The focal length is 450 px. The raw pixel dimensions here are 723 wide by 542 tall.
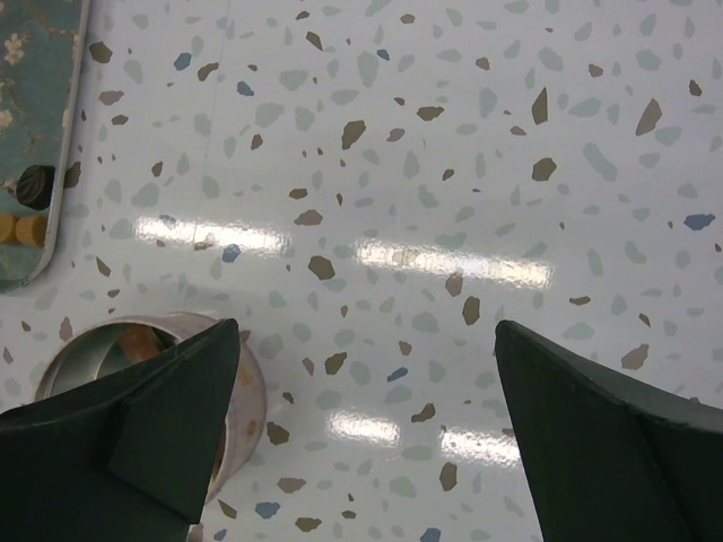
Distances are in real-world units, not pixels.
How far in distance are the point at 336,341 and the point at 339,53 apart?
8.46 inches

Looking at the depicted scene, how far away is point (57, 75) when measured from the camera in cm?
34.9

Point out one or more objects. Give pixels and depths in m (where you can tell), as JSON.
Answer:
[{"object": "tin", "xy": [148, 350]}, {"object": "table", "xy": [367, 339], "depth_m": 0.323}]

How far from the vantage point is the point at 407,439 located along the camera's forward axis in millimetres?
318

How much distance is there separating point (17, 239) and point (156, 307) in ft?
0.388

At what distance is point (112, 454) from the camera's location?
0.076 m

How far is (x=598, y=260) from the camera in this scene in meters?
0.308

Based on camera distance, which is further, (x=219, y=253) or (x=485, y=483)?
(x=219, y=253)

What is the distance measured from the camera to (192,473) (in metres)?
0.110

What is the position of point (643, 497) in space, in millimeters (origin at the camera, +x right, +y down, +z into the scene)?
(43, 35, 69)

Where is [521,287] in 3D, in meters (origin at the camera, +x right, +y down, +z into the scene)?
(0.106, 0.007, 0.313)

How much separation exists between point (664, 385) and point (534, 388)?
250 mm

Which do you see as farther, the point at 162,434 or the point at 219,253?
the point at 219,253

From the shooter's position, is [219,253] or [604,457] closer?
[604,457]

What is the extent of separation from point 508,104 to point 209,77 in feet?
0.747

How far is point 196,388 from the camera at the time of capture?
0.112 meters

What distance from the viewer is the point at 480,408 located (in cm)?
31.3

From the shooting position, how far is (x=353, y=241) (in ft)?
1.071
